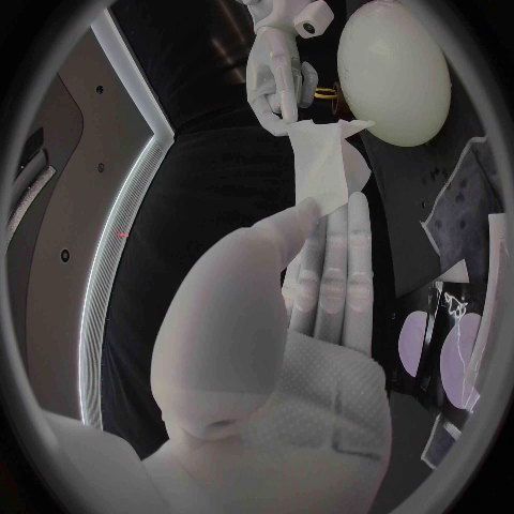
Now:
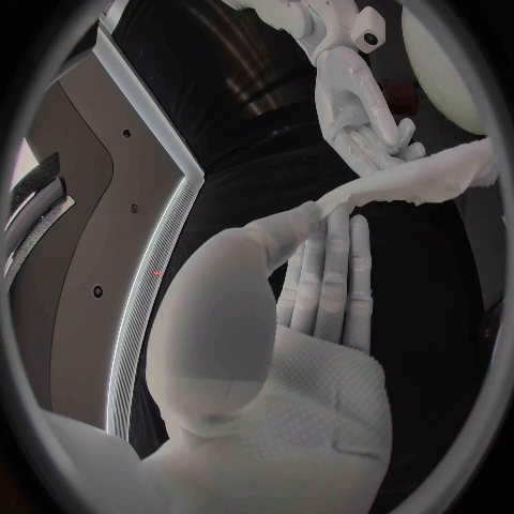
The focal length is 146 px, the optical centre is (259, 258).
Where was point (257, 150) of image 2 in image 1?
[228, 119]
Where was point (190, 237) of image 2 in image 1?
[155, 199]
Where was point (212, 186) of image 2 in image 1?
[181, 148]
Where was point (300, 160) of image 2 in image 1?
[267, 136]
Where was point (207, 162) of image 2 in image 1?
[178, 122]
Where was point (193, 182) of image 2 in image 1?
[162, 142]
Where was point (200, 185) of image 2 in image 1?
[169, 145]
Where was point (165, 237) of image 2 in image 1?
[130, 197]
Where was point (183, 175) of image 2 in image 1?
[152, 133]
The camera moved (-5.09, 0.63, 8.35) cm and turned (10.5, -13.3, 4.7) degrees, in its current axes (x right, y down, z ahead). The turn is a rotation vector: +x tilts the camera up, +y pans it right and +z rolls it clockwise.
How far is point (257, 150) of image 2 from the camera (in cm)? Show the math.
Same point in image 1: (228, 119)
Lens distortion: too large to triangulate
Depth ≈ 105.5 cm
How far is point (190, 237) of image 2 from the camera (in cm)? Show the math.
Same point in image 1: (155, 199)
Lens distortion: too large to triangulate
Depth ≈ 105.2 cm
